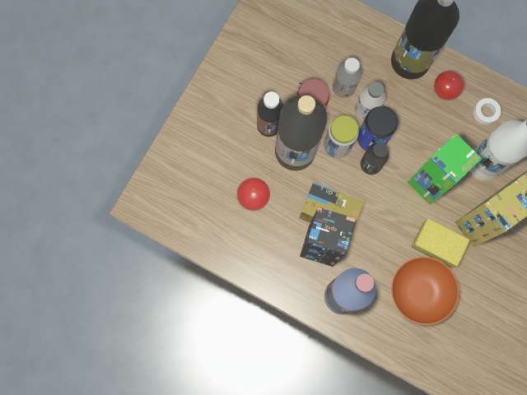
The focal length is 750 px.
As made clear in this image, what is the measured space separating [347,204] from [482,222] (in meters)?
0.265

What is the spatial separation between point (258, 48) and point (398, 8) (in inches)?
33.44

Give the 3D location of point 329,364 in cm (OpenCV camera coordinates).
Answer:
(18.7, 47.2, 211.6)

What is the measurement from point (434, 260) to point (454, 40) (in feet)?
3.393

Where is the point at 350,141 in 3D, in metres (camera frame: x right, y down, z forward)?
(0.173, -0.112, 1.496)

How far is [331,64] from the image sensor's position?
1.659 metres

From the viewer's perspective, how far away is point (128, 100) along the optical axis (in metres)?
2.262

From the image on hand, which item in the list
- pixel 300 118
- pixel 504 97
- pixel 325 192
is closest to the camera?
pixel 300 118

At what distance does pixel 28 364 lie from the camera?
2097mm

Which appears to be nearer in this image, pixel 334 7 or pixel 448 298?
pixel 448 298

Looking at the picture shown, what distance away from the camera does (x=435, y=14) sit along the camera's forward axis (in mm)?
1395

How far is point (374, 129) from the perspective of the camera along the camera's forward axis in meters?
1.502

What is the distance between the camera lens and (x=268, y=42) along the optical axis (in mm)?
1666

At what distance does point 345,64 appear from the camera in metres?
1.523

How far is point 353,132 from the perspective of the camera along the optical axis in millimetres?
1497

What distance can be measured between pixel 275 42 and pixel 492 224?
2.030ft

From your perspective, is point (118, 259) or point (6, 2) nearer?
point (118, 259)
